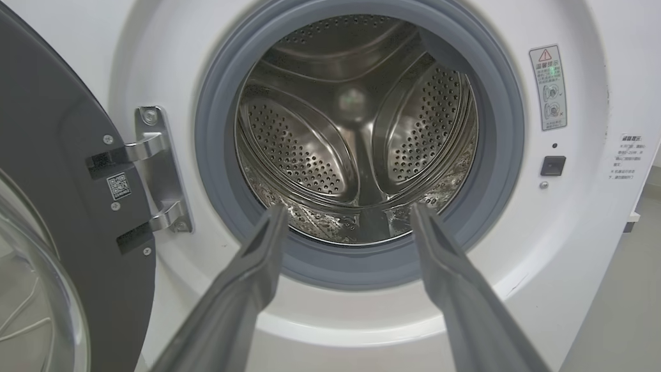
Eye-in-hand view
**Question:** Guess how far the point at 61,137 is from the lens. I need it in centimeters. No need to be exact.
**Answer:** 25cm.

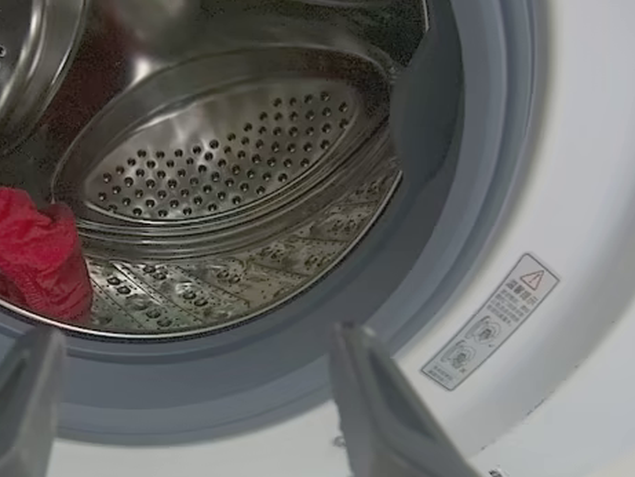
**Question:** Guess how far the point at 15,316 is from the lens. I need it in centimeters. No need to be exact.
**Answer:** 40cm.

